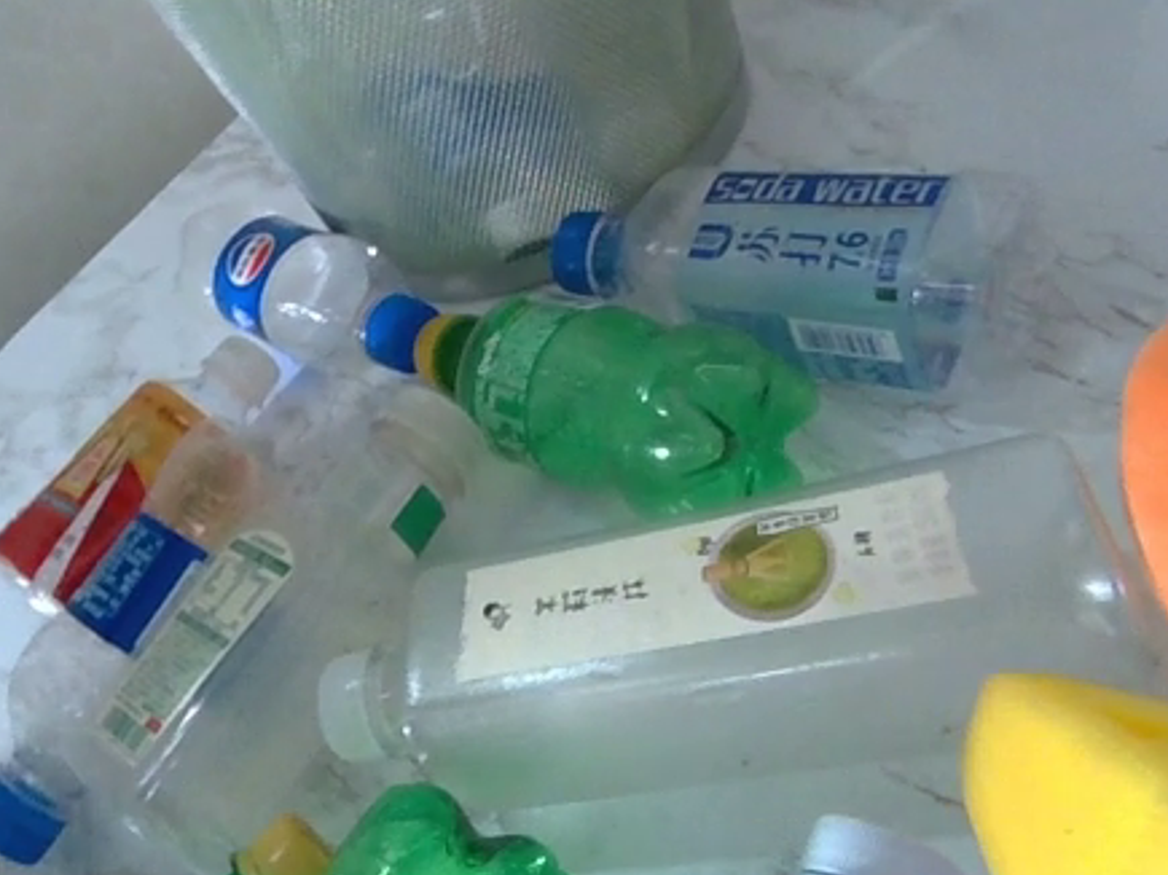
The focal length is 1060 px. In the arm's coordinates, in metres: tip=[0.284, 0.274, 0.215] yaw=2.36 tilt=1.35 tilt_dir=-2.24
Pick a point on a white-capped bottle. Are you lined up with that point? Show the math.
White-capped bottle: at (820, 629)
Spot straight below the gripper: below the picture
Offset right in the picture ≈ 0.024 m
Offset up in the picture ≈ 0.090 m
Picture right, in the arm's axes = (cos(yaw), sin(yaw)) = (cos(2.36), sin(2.36)) = (-0.710, 0.704)
Picture up, in the arm's axes = (-sin(yaw), cos(yaw)) = (-0.704, -0.710)
Move = offset right * picture right + offset up * picture up = 0.024 * (-0.710, 0.704) + 0.090 * (-0.704, -0.710) = (-0.080, -0.047) m
Target = tip + move = (0.284, 0.274) + (-0.080, -0.047) = (0.204, 0.227) m
Distance to move = sqrt((-0.080)^2 + (-0.047)^2) = 0.093 m
Lined up (within 0.02 m)? 0.093 >= 0.02, so no
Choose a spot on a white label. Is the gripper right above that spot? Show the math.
White label: at (855, 551)
Spot straight below the gripper: below the picture
Offset right in the picture ≈ 0.036 m
Offset up in the picture ≈ 0.105 m
Picture right, in the arm's axes = (cos(yaw), sin(yaw)) = (cos(2.36), sin(2.36)) = (-0.710, 0.704)
Picture up, in the arm's axes = (-sin(yaw), cos(yaw)) = (-0.704, -0.710)
Move = offset right * picture right + offset up * picture up = 0.036 * (-0.710, 0.704) + 0.105 * (-0.704, -0.710) = (-0.099, -0.049) m
Target = tip + move = (0.284, 0.274) + (-0.099, -0.049) = (0.185, 0.225) m
Distance to move = sqrt((-0.099)^2 + (-0.049)^2) = 0.110 m
Lined up (within 0.02 m)? 0.110 >= 0.02, so no
